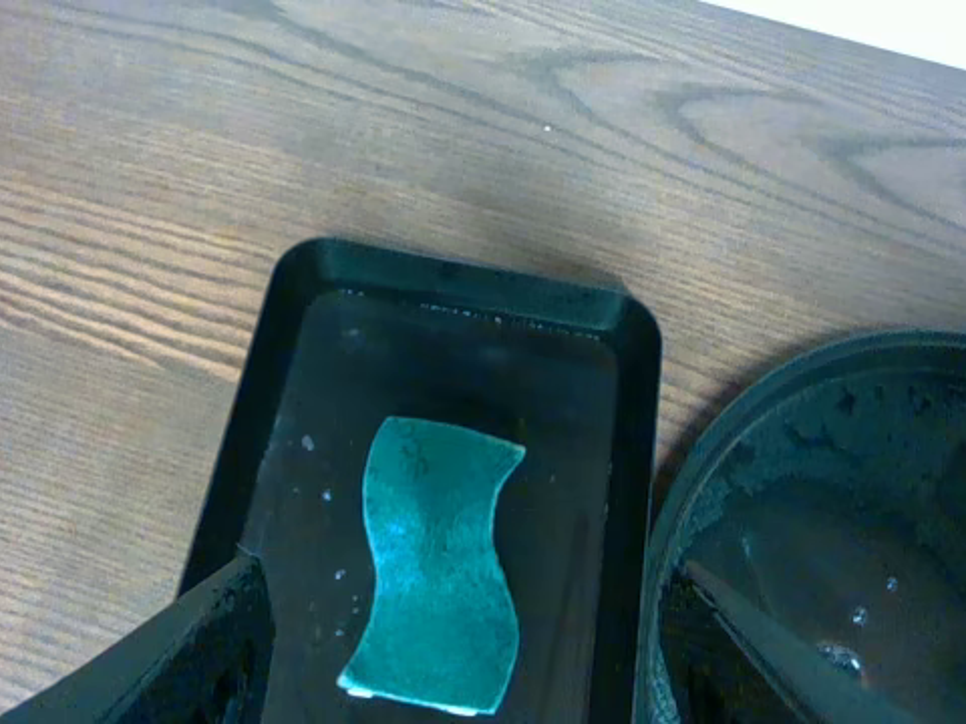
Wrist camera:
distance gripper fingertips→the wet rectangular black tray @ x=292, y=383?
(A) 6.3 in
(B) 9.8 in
B
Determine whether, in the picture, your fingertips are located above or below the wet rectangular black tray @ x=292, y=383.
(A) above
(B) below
B
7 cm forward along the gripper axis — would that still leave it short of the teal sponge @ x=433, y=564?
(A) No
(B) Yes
B
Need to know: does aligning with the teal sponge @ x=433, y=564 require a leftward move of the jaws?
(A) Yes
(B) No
A
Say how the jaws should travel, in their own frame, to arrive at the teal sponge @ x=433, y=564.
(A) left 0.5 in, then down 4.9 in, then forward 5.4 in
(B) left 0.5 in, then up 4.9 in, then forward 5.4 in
A
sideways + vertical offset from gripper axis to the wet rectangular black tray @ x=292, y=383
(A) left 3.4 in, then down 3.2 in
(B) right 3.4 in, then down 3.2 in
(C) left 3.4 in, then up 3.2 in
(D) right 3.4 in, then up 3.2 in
A
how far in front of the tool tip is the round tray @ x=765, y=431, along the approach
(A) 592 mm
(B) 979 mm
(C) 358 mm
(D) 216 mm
D
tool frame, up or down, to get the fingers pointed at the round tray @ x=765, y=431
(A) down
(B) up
A
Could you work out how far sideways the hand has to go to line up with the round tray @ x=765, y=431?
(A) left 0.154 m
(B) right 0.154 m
B
